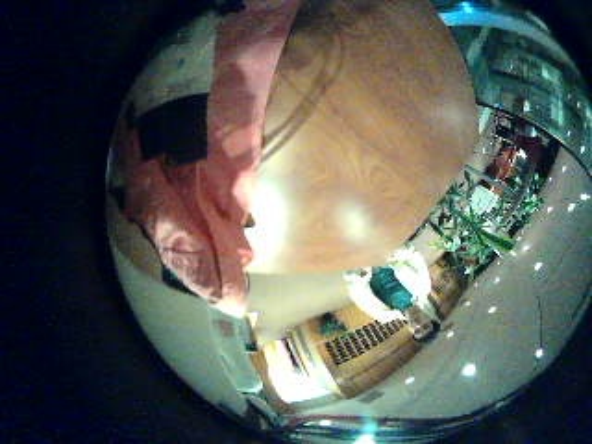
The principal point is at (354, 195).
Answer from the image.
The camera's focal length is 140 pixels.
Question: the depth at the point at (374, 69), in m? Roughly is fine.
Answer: Maybe 0.13 m.

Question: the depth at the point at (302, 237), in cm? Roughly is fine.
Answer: 23 cm or so.

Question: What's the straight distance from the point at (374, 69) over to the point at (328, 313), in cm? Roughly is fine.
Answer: roughly 522 cm

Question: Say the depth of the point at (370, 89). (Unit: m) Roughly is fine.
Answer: I'd say 0.15 m.

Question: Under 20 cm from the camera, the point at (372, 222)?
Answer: no

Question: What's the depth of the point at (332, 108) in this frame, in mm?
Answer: The camera is 142 mm from the point at (332, 108).

